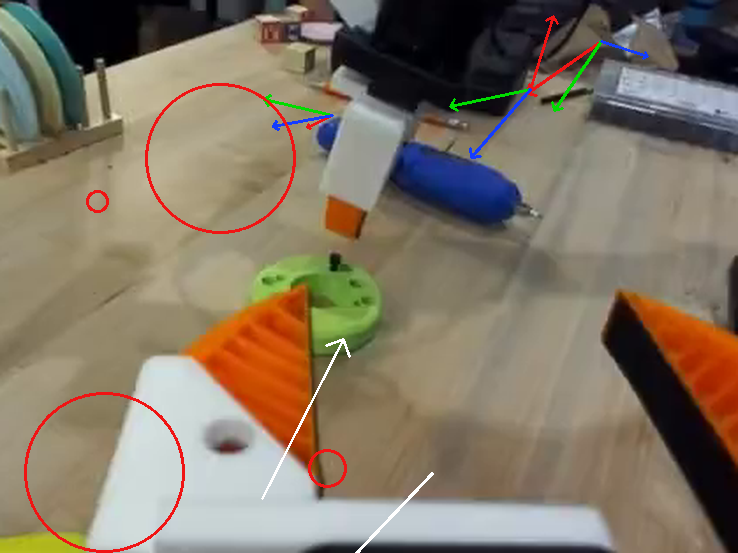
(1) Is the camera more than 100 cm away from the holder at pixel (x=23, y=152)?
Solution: nope
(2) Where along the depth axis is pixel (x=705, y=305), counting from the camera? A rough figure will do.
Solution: around 52 cm
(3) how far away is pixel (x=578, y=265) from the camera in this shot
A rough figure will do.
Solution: around 54 cm
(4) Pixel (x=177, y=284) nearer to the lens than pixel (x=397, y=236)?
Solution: yep
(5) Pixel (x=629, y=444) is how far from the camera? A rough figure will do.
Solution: around 39 cm
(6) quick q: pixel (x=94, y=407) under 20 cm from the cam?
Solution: nope
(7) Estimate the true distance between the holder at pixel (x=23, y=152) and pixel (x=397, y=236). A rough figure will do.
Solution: around 34 cm
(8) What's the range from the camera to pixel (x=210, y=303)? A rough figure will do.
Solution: around 44 cm
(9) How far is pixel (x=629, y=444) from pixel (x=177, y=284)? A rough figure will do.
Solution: around 31 cm
